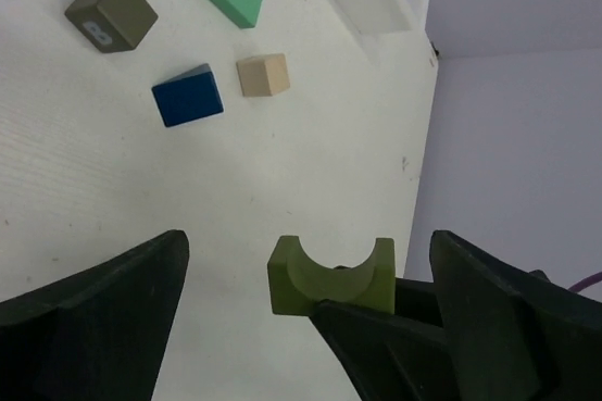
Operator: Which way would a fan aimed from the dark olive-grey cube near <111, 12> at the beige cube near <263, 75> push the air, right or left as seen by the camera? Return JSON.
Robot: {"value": "right"}
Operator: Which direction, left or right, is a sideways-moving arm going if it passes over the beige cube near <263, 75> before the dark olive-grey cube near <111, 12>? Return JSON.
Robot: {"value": "left"}
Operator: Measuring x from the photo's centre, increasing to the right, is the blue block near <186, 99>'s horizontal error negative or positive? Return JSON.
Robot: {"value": "negative"}
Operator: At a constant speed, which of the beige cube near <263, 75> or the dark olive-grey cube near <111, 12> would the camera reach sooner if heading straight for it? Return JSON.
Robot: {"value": "the dark olive-grey cube"}
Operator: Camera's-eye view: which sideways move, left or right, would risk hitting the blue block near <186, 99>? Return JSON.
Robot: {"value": "left"}
